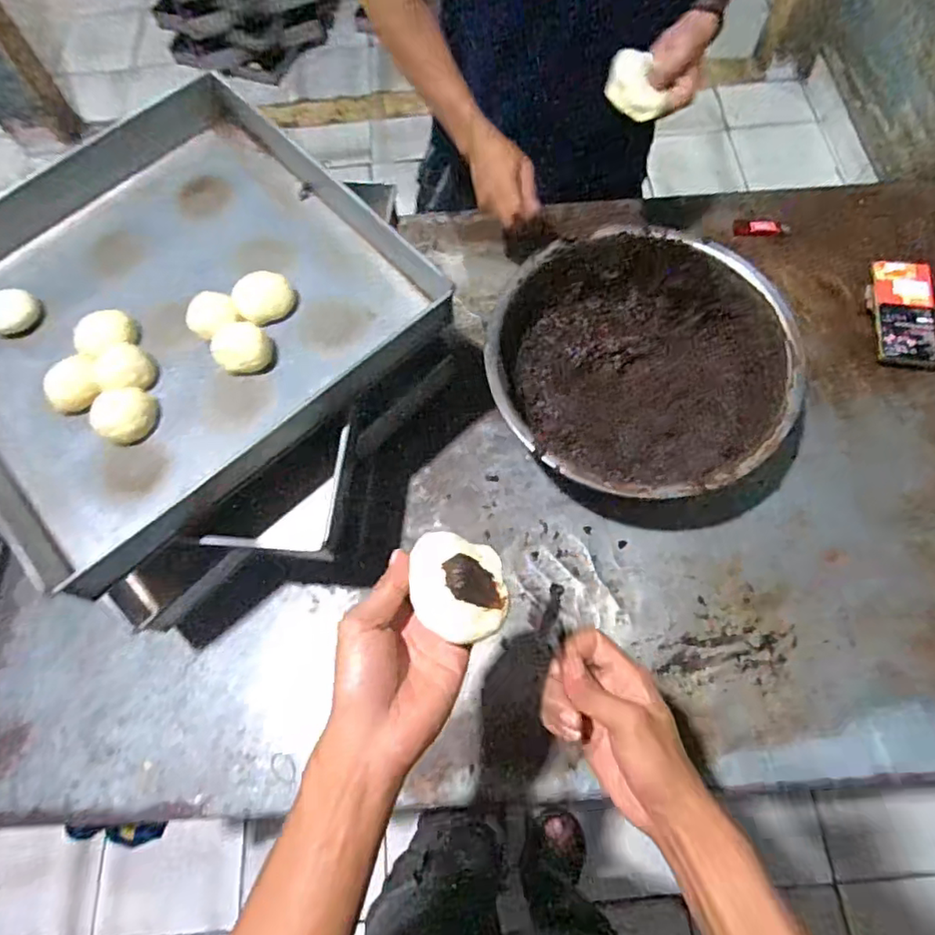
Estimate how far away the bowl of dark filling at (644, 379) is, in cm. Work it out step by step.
Edges: (485, 361), (805, 361)
Real size ≈ 38.8 cm
Size in the image = 805 − 485 = 320 px
Focal length ≈ 600 px
Depth = focal length × real size / size in the image = 600 × 38.8 / 320 = 72.8 cm
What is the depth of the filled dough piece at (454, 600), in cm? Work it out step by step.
Edges: (458, 535), (458, 645)
Real size ≈ 7.4 cm
Size in the image = 645 − 535 = 110 px
Depth = focal length × real size / size in the image = 600 × 7.4 / 110 = 40.4 cm
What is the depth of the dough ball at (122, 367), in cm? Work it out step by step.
Edges: (93, 367), (158, 367)
Real size ≈ 6.7 cm
Size in the image = 158 − 93 = 65 px
Depth = focal length × real size / size in the image = 600 × 6.7 / 65 = 61.8 cm
